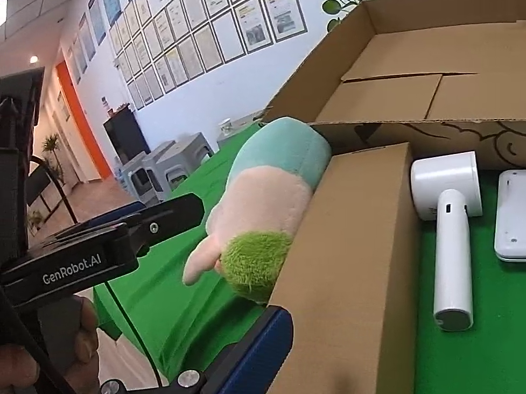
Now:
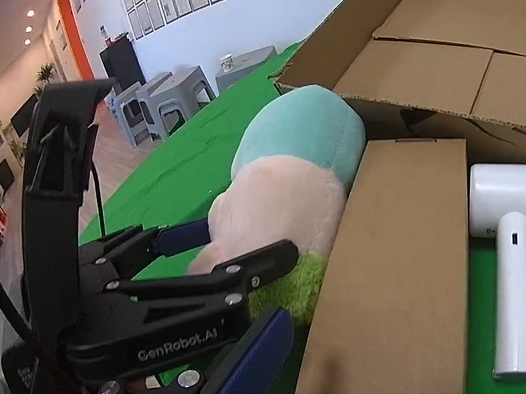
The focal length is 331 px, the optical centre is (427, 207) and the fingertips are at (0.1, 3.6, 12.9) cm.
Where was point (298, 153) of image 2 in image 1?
[271, 163]
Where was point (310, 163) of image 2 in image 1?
[281, 170]
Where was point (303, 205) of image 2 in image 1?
[274, 199]
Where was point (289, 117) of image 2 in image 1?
[265, 140]
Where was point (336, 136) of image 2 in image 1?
[302, 151]
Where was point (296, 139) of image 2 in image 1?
[270, 155]
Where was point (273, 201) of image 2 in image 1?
[250, 198]
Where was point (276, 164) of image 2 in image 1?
[254, 172]
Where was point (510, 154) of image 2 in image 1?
[446, 147]
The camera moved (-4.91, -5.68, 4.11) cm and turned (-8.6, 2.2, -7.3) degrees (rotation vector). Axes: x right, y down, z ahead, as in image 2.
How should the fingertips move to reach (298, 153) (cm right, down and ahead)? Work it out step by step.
Same point in image 1: (271, 163)
Lens distortion: significant, but it mostly cancels in the depth
Corrected for the turn = (271, 163) rotated by (8.6, -2.2, 7.3) degrees = (260, 88)
Disparity in y = 88 − 153 = -65 px
Pixels from centre = 88 − 207 = -119 px
Depth = (focal length × move down − pixels from centre × move ahead) ÷ disparity = (331 × (-5.68) − (-119) × 4.11) ÷ (-65) = (-1880.08 − (-489.09)) ÷ (-65) = -1390.99 ÷ (-65) = 21.4 cm
Right of the camera ≈ -8.9 cm
Down from the camera ≈ -3.8 cm
Offset = (right, down, depth) − fingertips = (-8.9, -3.8, 21.4) − (0.1, 3.6, 12.9) = (-9.0, -7.4, 8.5) cm
If I closed now, would that point be between the fingertips? no
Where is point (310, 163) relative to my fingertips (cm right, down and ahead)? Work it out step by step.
Same point in image 1: (281, 170)
Lens distortion: significant, but it mostly cancels in the depth
Corrected for the turn = (281, 170) rotated by (8.6, -2.2, 7.3) degrees = (270, 97)
Disparity in y = 97 − 163 = -66 px
Pixels from centre = 97 − 207 = -110 px
Depth = (focal length × move down − pixels from centre × move ahead) ÷ disparity = (331 × (-5.68) − (-110) × 4.11) ÷ (-66) = (-1880.08 − (-452.1)) ÷ (-66) = -1427.98 ÷ (-66) = 21.6 cm
Right of the camera ≈ -8.1 cm
Down from the camera ≈ -3.0 cm
Offset = (right, down, depth) − fingertips = (-8.1, -3.0, 21.6) − (0.1, 3.6, 12.9) = (-8.2, -6.6, 8.7) cm
If I closed now, would that point be between the fingertips? no
